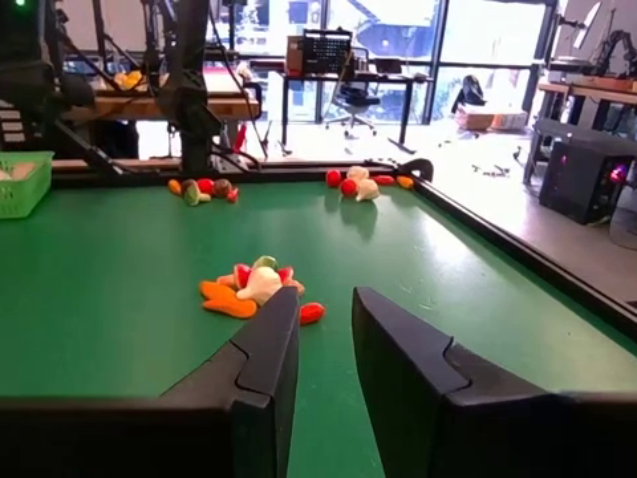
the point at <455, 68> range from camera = 389.6 cm.
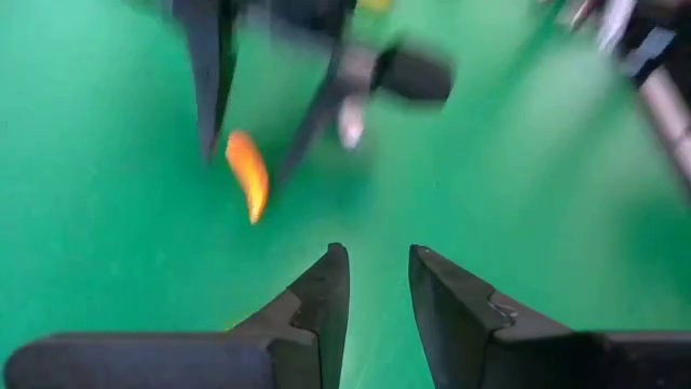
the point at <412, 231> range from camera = 24.3 cm.
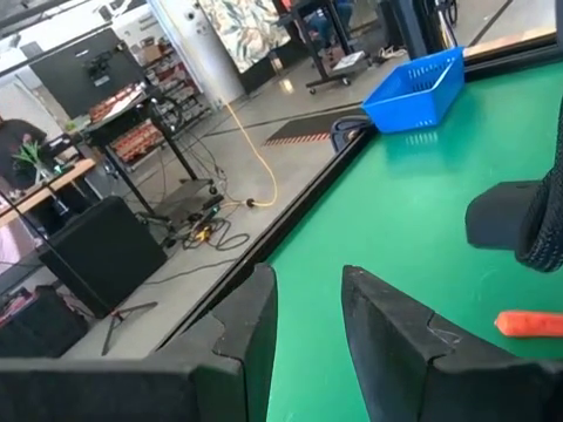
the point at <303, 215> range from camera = 50.0 cm.
